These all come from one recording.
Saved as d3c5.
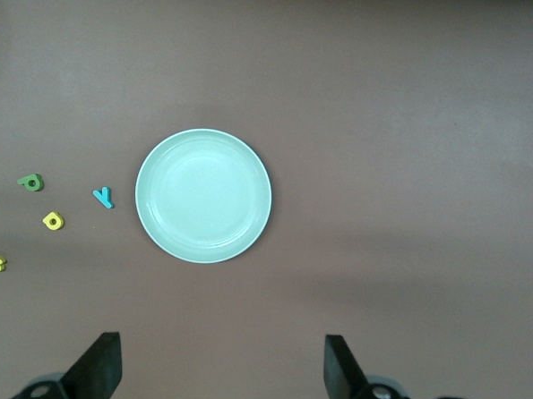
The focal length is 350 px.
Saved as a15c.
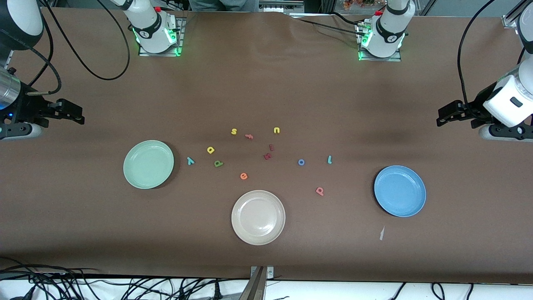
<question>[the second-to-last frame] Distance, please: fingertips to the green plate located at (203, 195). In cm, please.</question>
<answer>About 37.7 cm</answer>
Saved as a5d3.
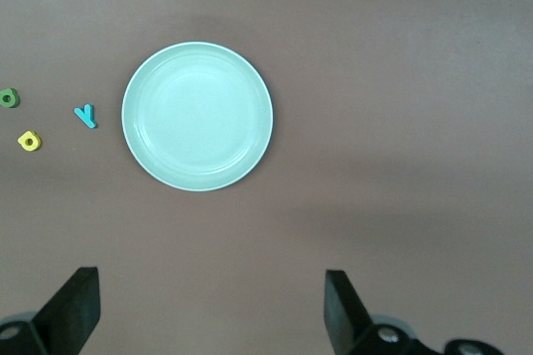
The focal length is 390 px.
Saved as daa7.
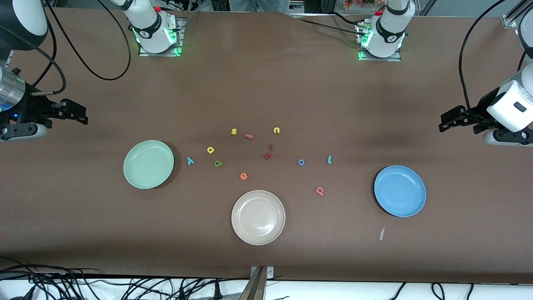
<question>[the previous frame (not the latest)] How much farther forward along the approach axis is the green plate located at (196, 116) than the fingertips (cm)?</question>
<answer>About 36.9 cm</answer>
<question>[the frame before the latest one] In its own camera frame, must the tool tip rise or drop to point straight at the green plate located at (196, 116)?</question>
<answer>Up</answer>
